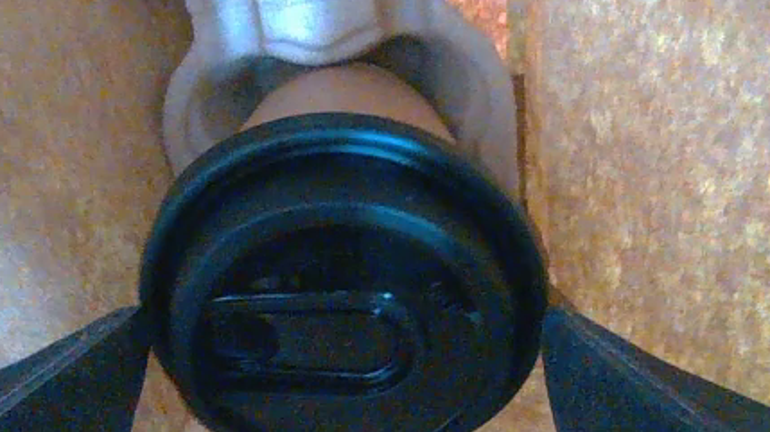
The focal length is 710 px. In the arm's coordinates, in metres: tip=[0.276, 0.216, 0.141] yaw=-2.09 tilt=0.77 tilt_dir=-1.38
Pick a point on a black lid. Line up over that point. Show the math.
Black lid: at (341, 276)
Spot straight below the gripper: (342, 322)
Error right in the image ≈ -0.006 m
Error up in the image ≈ 0.016 m
Image right, in the arm's axes = (cos(yaw), sin(yaw)) = (cos(-2.09), sin(-2.09)) = (-0.496, -0.868)
Image up, in the arm's axes = (-sin(yaw), cos(yaw)) = (0.868, -0.496)
Move = error right * image right + error up * image up = -0.006 * (-0.496, -0.868) + 0.016 * (0.868, -0.496) = (0.017, -0.003) m
Goal = tip + move = (0.276, 0.216) + (0.017, -0.003) = (0.293, 0.213) m
Length of the move = sqrt(0.017^2 + (-0.003)^2) = 0.017 m
Lined up before the move (within 0.02 m)? 0.017 < 0.02, so yes
